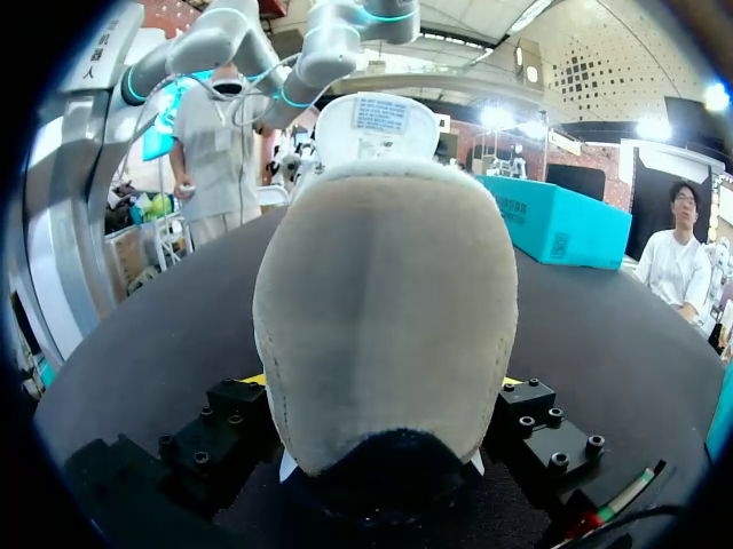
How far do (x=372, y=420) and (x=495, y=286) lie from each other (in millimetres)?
42

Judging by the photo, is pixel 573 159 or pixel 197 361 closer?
pixel 197 361

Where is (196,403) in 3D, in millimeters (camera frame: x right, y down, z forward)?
(-118, 77, 104)

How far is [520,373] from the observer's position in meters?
0.145

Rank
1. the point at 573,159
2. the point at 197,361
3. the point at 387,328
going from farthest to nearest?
the point at 573,159 > the point at 197,361 > the point at 387,328

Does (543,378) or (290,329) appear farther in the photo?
(543,378)

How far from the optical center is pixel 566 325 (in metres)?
0.195

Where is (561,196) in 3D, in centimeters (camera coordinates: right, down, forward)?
(30.1, -14.3, 30.4)

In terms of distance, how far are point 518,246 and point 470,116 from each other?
6.799 metres

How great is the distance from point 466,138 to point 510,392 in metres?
7.036

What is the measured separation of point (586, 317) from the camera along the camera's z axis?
0.677 feet

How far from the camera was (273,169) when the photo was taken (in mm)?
3674

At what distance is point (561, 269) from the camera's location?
34.2cm

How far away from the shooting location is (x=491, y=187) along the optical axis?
1.746 feet

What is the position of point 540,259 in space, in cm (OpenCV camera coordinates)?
(28.1, -4.0, 36.3)

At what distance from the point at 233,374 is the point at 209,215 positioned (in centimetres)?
89.4

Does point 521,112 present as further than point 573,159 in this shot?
Yes

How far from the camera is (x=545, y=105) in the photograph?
3.751 metres

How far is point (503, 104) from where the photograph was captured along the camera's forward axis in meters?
4.479

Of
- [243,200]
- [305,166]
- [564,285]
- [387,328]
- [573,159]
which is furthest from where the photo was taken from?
[573,159]

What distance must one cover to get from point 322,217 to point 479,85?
7107 mm

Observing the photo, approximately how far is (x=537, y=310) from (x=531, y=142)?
652.2 cm

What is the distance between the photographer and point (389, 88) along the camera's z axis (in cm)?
517.0
